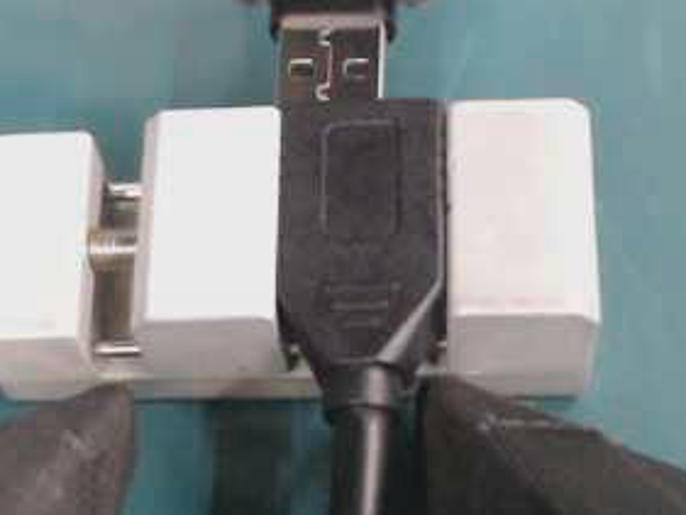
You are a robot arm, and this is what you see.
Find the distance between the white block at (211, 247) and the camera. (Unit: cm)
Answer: 15.7cm
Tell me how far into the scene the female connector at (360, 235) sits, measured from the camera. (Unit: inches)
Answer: 6.1in
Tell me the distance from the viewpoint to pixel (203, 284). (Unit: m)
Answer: 0.155m
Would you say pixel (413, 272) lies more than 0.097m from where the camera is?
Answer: yes
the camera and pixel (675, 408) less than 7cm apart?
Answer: no
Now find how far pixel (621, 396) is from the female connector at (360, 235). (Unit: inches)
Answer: 1.5in
